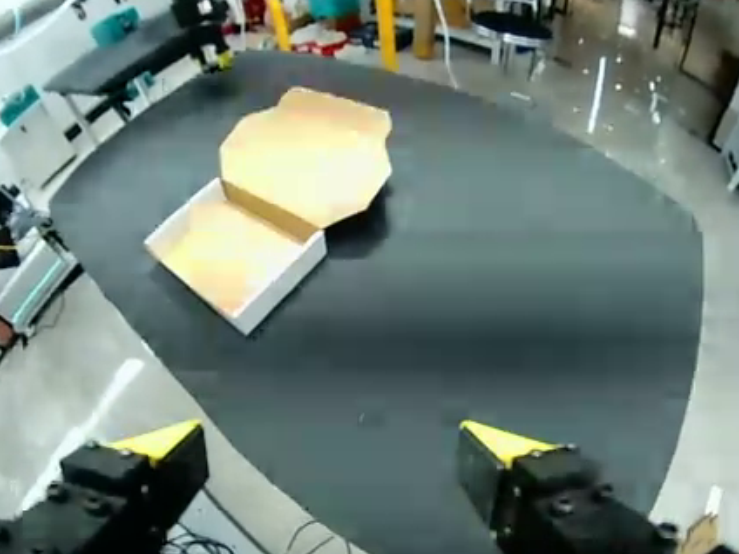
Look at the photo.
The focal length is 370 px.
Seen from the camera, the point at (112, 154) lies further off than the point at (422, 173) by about 0.120 m.
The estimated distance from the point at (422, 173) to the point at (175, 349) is 0.413 m.
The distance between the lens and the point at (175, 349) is 0.383 m.
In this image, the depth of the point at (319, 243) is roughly 0.418 m.
